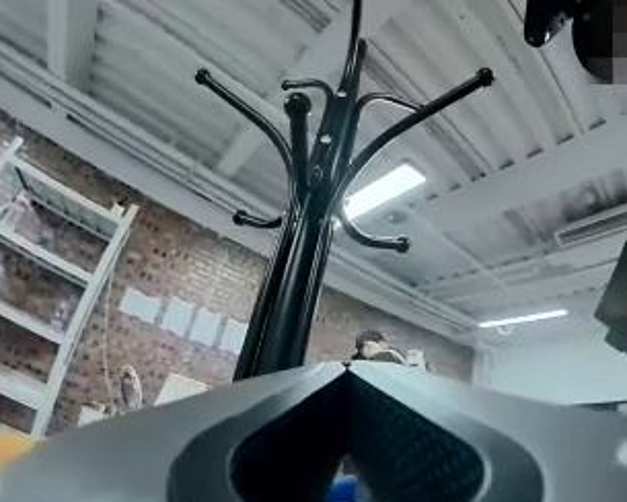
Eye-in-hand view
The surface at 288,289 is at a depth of 29 centimetres.
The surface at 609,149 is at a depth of 148 centimetres.
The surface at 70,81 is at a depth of 206 centimetres.
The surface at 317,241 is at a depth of 31 centimetres.
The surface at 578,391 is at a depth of 338 centimetres.
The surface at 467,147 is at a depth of 212 centimetres.
